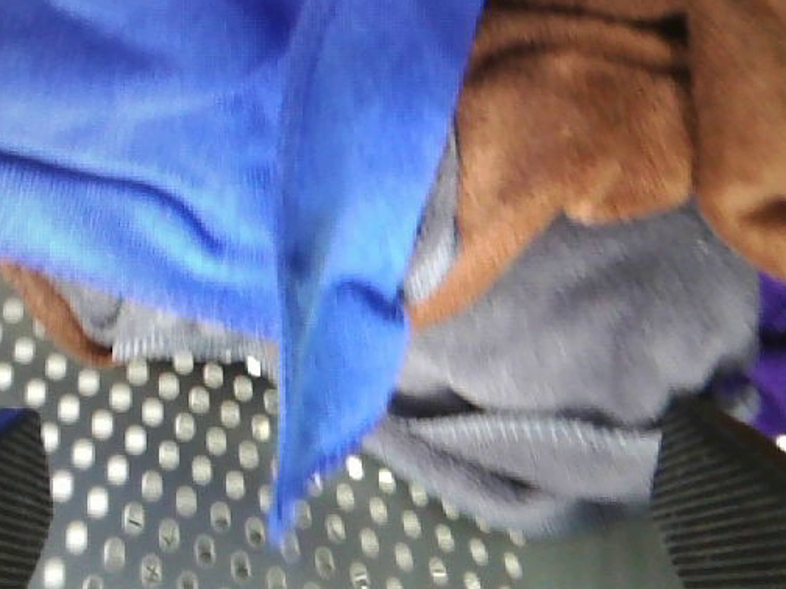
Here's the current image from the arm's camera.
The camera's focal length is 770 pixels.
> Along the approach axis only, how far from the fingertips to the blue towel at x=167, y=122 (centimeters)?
The blue towel at x=167, y=122 lies ahead of the gripper tips, along the gripper axis, by 7.4 centimeters.
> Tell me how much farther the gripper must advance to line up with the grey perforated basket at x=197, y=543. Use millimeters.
Moving straight along its axis, the tool tip reaches the level of the grey perforated basket at x=197, y=543 after 64 millimeters.
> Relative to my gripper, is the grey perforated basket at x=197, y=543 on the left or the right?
Aligning the TCP with the grey perforated basket at x=197, y=543 requires a shift to the left.
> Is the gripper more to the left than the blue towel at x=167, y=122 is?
nope
